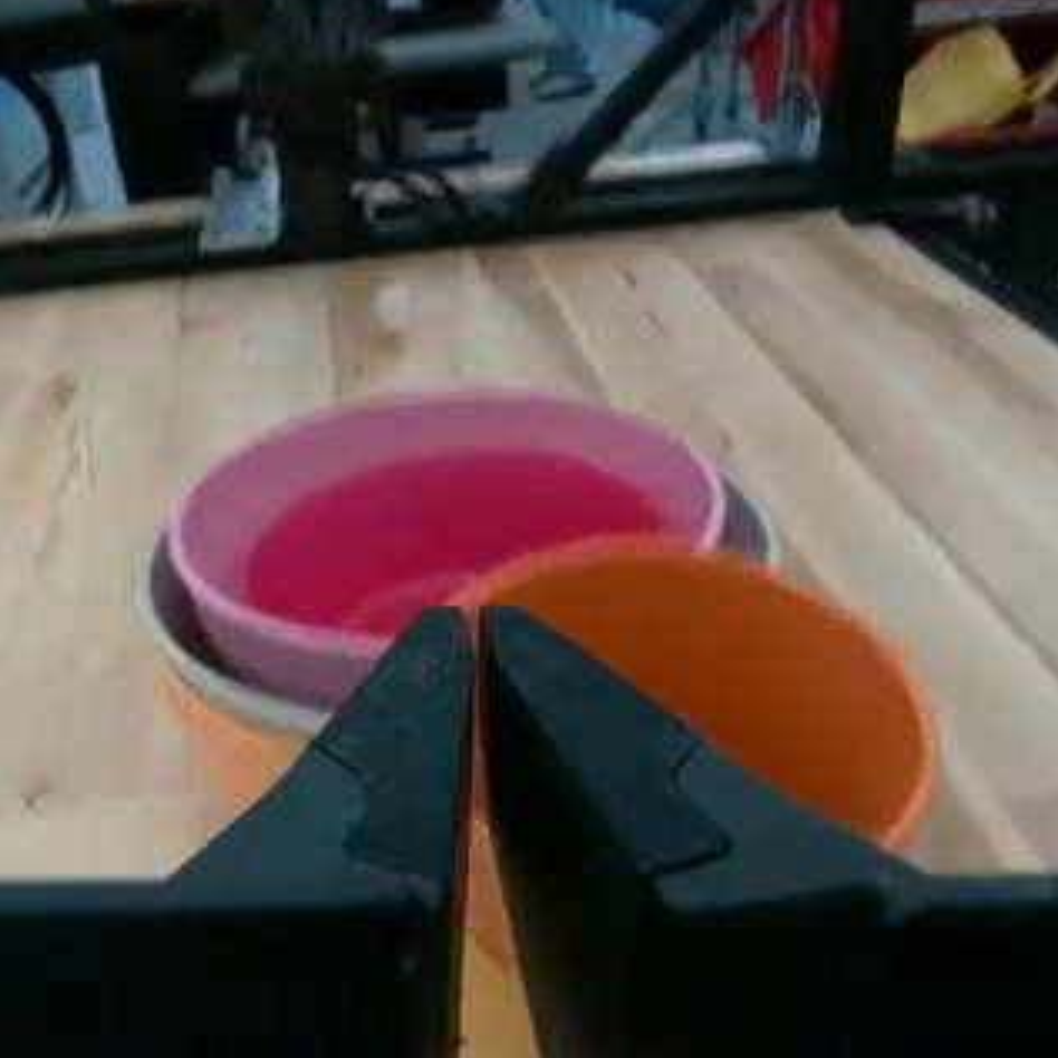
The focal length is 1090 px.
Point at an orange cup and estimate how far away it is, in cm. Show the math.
Position in the image: (738, 647)
Edges: (556, 549), (931, 771)
Size in the image = √((931 - 556)² + (771 - 549)²) = 436 px
Actual size ≈ 7.2 cm
Depth = focal length × actual size / size in the image = 1090 × 7.2 / 436 = 18.0 cm
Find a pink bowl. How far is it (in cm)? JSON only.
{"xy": [393, 493], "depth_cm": 36.2}
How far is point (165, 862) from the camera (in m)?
0.313
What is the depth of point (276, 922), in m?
0.034
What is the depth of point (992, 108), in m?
2.019
